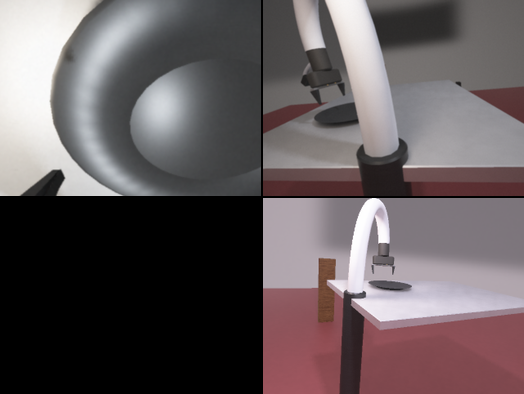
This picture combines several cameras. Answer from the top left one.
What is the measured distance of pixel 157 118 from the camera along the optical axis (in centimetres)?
16.5

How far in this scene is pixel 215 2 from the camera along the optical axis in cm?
10.2

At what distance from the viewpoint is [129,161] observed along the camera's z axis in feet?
0.646

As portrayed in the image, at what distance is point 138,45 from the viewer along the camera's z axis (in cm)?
12.5

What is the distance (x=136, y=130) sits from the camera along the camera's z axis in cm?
17.6

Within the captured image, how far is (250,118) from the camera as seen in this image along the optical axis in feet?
0.483

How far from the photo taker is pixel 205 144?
0.172 meters
